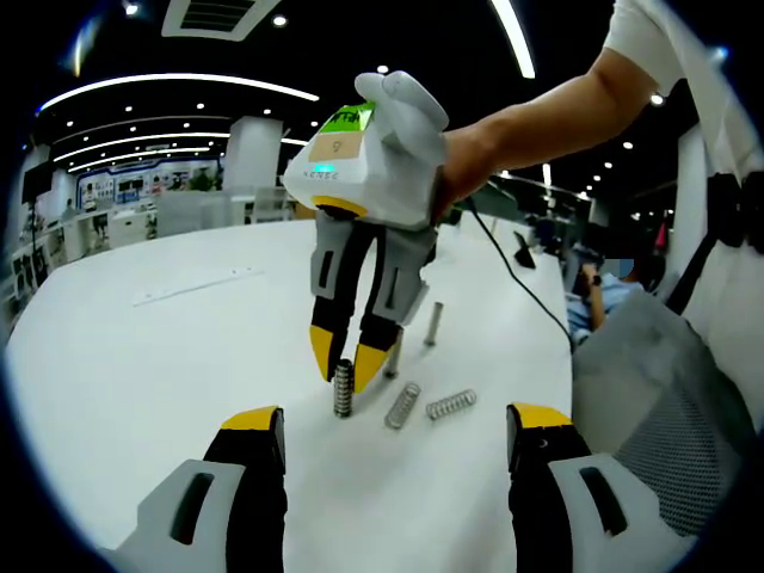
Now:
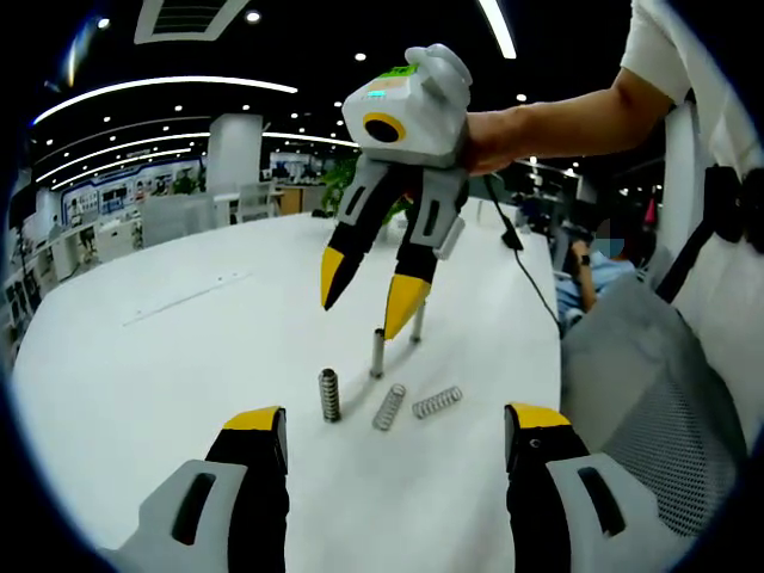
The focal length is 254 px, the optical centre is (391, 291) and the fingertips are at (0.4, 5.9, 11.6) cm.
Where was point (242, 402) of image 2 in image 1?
[244, 399]
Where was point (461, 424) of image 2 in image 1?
[474, 426]
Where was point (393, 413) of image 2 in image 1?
[406, 413]
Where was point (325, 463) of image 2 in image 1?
[332, 458]
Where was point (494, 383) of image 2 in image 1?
[507, 389]
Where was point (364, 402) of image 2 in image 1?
[377, 400]
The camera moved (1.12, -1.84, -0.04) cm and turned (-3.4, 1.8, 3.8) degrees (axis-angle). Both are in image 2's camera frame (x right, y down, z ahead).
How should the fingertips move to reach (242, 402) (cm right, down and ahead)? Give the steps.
Match in image 1: (244, 399)
Lens distortion: too large to triangulate
Depth by eye: about 20.1 cm
Right of the camera: about -14.7 cm
Down from the camera: about 10.9 cm
Offset = (right, down, depth) - fingertips = (-14.7, 10.9, 20.1) - (0.4, 5.9, 11.6) = (-15.1, 5.0, 8.5) cm
If I closed now, would that point be between the fingertips? no
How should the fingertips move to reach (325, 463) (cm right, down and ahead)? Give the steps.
Match in image 1: (332, 458)
Lens distortion: too large to triangulate
Depth by eye: about 16.3 cm
Right of the camera: about -5.3 cm
Down from the camera: about 13.7 cm
Offset = (right, down, depth) - fingertips = (-5.3, 13.7, 16.3) - (0.4, 5.9, 11.6) = (-5.7, 7.8, 4.7) cm
If I closed now, would that point be between the fingertips? no
